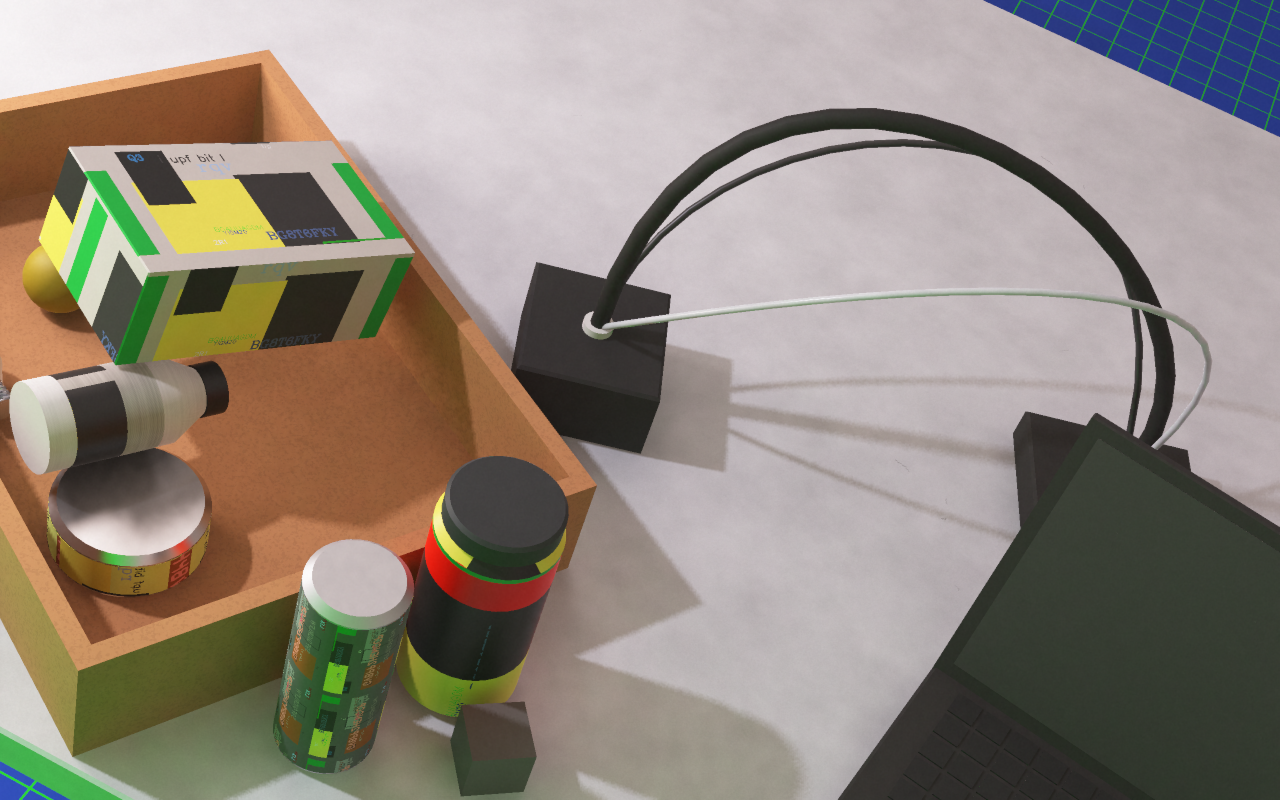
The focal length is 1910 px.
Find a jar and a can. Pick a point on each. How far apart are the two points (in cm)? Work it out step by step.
Jar: at (482, 583), depth ~ 93.5 cm
Can: at (129, 523), depth ~ 101.0 cm
Difference in the image plane ~ 19.4 cm
Depth difference = 101.0 - 93.5 = 7.5 cm
Total distance = sqrt(difference in the image plane**2 + depth difference**2) = sqrt(19.4**2 + 7.5**2) = 20.8 cm
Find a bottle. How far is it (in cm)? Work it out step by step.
Location: (111, 410)
Opposite edges: (13, 431), (226, 383)
Apparent size = sqrt((226 - 13)**2 + (431 - 383)**2) = 218 px
Real size ~ 11.4 cm
Distance from the camera = focal length * real size / apparent size = 1910 * 11.4 / 218 = 99.9 cm
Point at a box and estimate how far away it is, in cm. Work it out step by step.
Location: (221, 247)
Opposite edges: (49, 256), (411, 248)
Apparent size = sqrt((411 - 49)**2 + (256 - 248)**2) = 362 px
Real size ~ 19.8 cm
Distance from the camera = focal length * real size / apparent size = 1910 * 19.8 / 362 = 104.5 cm
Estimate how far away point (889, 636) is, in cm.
113.7
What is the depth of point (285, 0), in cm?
141.3
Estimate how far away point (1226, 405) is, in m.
1.362
